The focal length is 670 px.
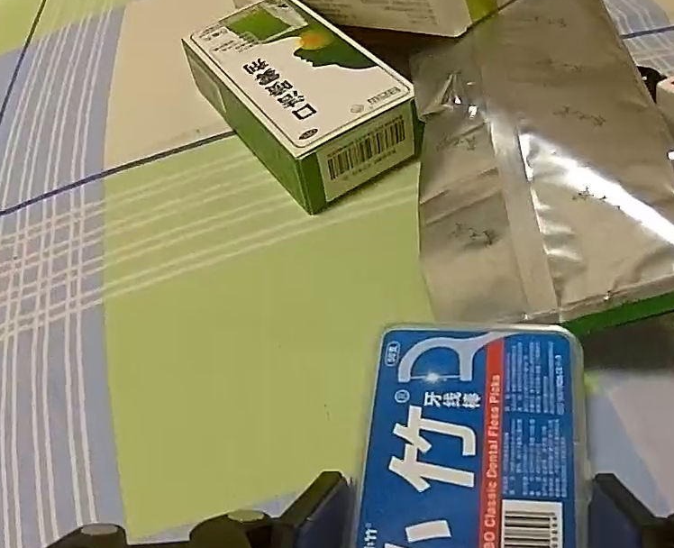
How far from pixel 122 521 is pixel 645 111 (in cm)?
19.9

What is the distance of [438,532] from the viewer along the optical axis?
13.0 cm

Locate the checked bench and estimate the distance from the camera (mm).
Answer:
[32, 309], 246 mm

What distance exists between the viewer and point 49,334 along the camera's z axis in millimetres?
237

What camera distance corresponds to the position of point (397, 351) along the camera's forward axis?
0.161 metres

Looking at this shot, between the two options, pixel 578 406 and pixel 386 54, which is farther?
pixel 386 54

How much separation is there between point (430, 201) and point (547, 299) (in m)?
0.052

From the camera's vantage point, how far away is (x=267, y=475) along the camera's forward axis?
0.609ft

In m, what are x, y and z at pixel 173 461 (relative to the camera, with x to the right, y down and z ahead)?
(-0.051, 0.055, 0.194)

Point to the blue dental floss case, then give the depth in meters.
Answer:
(469, 485), 0.135 meters

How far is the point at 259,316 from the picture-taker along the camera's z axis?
22.3 centimetres

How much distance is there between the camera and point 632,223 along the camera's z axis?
6.50 inches

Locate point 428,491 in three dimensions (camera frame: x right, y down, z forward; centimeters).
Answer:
(1.8, 4.6, 13.6)

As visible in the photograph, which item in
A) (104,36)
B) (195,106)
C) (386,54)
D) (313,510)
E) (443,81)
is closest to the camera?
(313,510)

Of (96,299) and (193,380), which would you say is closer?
(193,380)

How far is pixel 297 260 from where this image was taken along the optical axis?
0.237 metres

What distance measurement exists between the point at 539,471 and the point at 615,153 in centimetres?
9.5

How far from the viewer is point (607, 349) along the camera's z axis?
18.8cm

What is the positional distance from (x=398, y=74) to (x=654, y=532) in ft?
0.696
